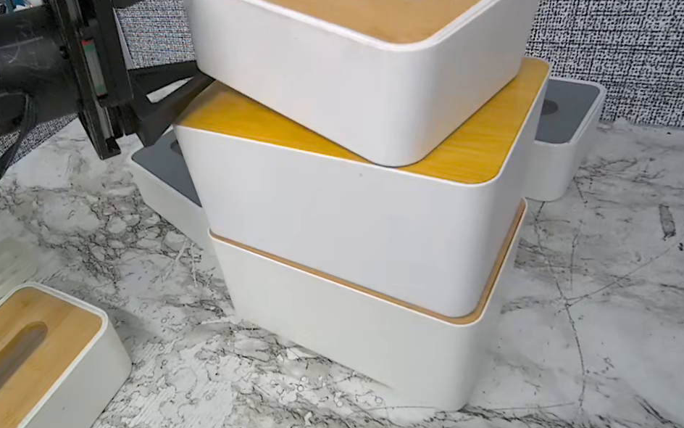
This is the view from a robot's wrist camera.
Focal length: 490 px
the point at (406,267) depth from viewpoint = 29.6 cm
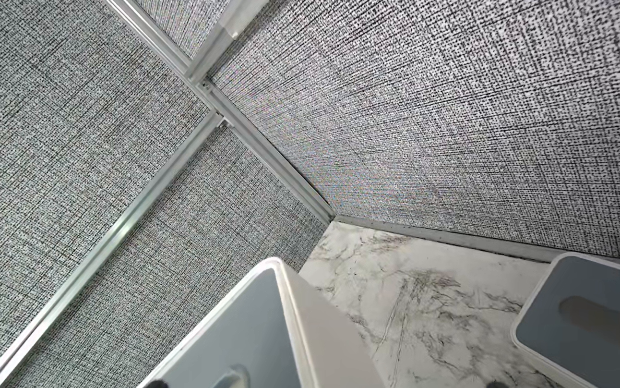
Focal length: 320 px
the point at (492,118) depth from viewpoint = 34.4 cm
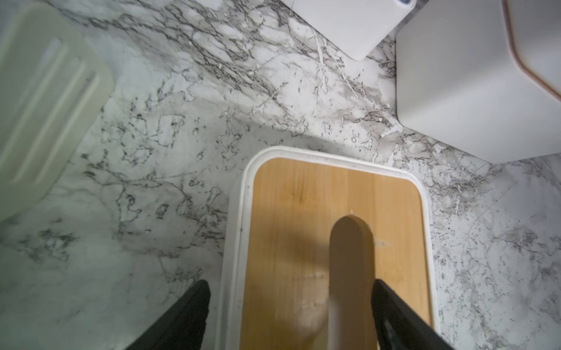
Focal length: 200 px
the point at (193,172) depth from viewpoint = 13.1 cm
